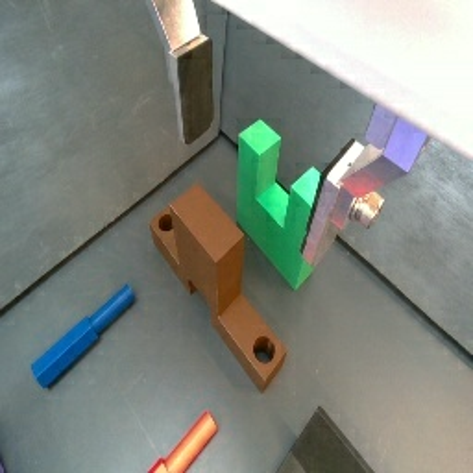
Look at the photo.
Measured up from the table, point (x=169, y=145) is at 0.026 m.
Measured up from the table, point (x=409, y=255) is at 0.030 m.
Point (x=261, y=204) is 0.054 m above the table.
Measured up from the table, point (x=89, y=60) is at 0.109 m.
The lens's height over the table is 0.282 m.
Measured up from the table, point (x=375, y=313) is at 0.000 m.
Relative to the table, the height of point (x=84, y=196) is 0.035 m.
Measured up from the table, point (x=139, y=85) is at 0.077 m.
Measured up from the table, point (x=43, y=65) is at 0.119 m.
